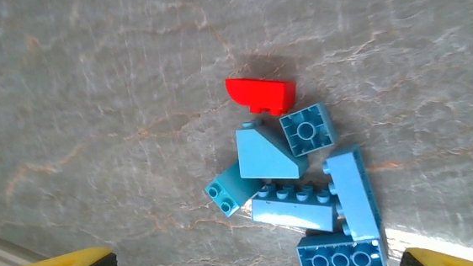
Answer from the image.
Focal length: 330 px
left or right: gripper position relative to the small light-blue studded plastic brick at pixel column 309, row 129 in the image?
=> left
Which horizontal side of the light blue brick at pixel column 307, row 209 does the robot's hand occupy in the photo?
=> left
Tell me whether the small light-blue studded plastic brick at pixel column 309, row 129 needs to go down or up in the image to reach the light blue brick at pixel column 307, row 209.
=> down
